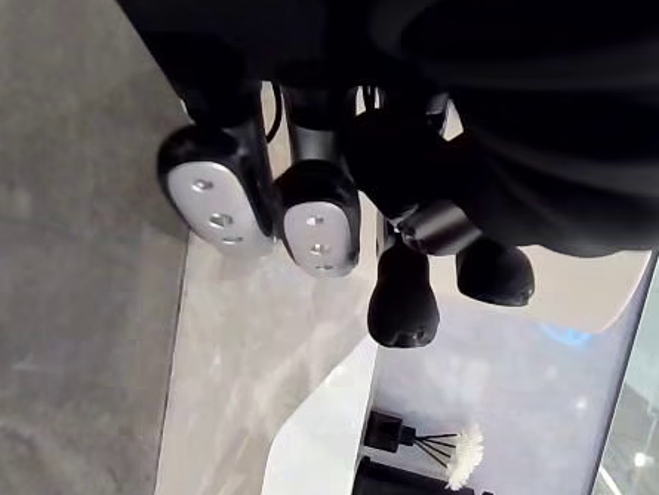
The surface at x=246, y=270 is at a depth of 15.1 centimetres.
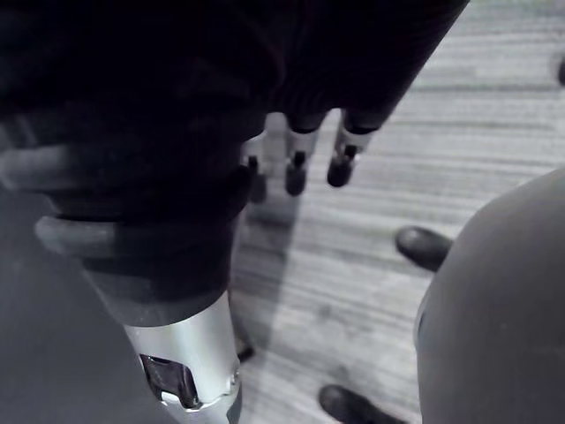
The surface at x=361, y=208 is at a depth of 54.9 centimetres.
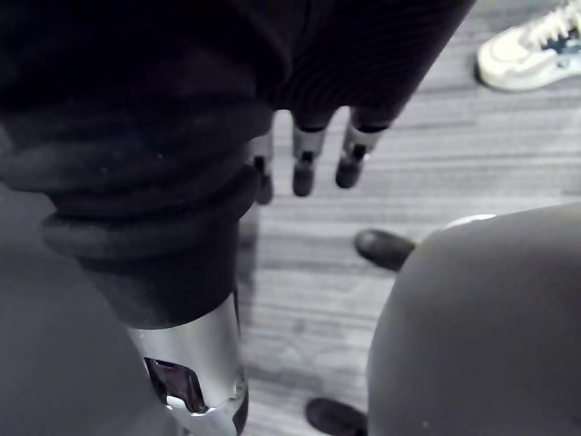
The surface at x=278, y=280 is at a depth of 59.1 centimetres.
